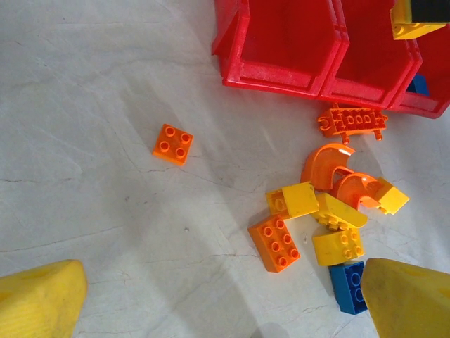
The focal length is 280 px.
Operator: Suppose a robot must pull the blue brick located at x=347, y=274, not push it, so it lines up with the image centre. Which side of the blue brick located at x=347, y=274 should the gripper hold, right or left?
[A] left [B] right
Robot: [A] left
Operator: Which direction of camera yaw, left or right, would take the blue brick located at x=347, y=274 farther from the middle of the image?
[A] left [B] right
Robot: [A] left
